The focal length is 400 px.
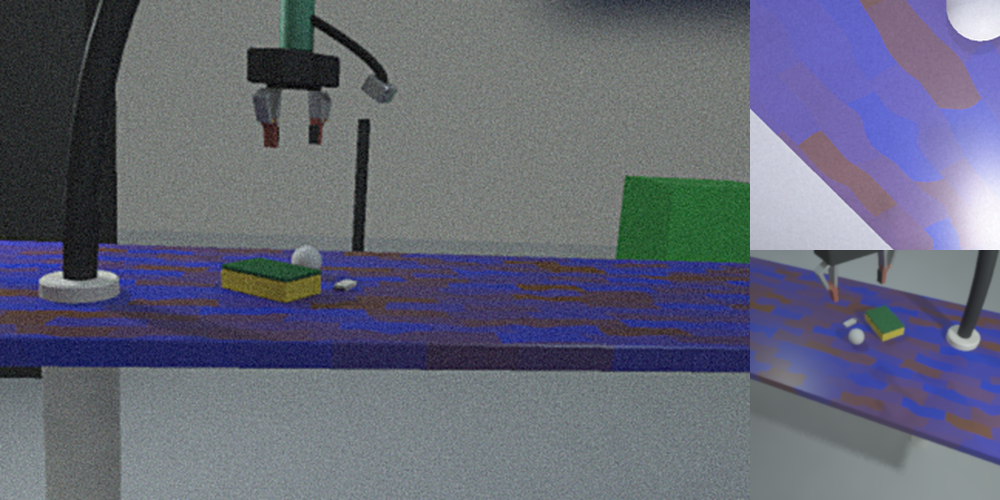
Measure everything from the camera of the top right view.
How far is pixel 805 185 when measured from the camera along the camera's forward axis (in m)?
1.429

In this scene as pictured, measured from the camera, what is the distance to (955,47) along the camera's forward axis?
0.889ft

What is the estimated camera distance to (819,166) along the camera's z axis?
361mm

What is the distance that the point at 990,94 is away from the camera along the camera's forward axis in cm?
28.9

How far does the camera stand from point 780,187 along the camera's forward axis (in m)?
1.453

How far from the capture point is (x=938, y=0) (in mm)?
253

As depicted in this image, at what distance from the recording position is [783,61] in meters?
0.302
